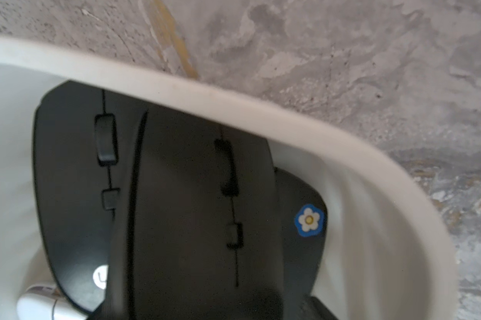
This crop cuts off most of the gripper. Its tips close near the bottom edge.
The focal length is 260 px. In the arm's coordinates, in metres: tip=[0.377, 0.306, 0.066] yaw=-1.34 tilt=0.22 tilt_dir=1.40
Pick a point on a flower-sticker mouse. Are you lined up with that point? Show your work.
Flower-sticker mouse: pixel (309, 218)
Going straight down, the gripper lands at: (234, 223)
Offset right in the picture ≈ 0.035 m
Offset up in the picture ≈ 0.021 m
Picture right, in the arm's axes = (cos(yaw), sin(yaw)) = (cos(-1.34), sin(-1.34)) = (0.229, -0.973)
Picture up, in the arm's axes = (-sin(yaw), cos(yaw)) = (0.973, 0.229)
Move = offset right * picture right + offset up * picture up = 0.035 * (0.229, -0.973) + 0.021 * (0.973, 0.229) = (0.028, -0.029) m
New position = tip + move = (0.377, 0.306) + (0.028, -0.029) = (0.405, 0.277) m
Distance to move = sqrt(0.028^2 + (-0.029)^2) = 0.040 m
Lined up (within 0.02 m)? 0.040 >= 0.02, so no
